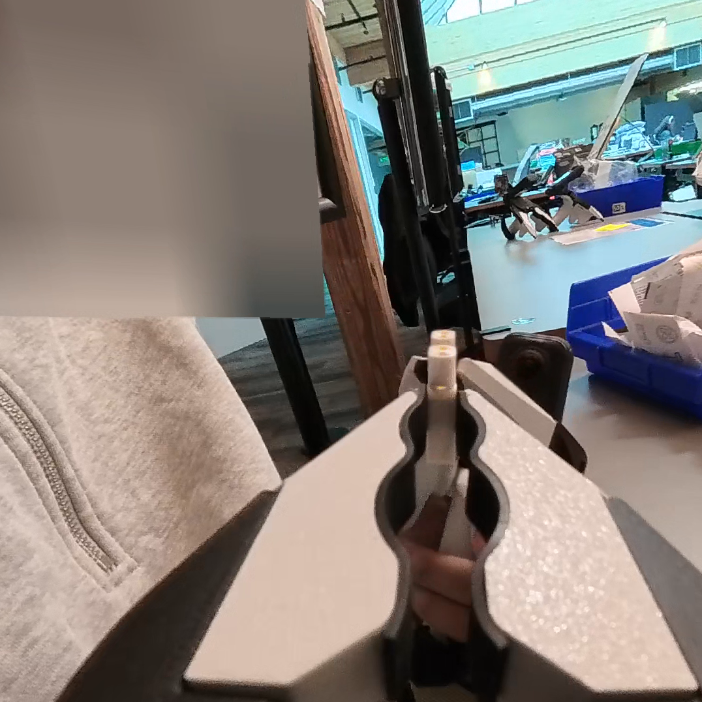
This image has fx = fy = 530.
which one closer to camera, the spot at pixel column 134, row 617 or the spot at pixel column 466, row 274?
the spot at pixel column 134, row 617
Which lies at a shorter distance from the camera: the spot at pixel column 670, row 640 or the spot at pixel column 32, row 652?
the spot at pixel column 670, row 640
From the camera, how far is the spot at pixel column 417, row 544? Measure in centimeters.
22.7 centimeters
the spot at pixel column 498, row 693 further than 3.3 centimeters from cam
yes
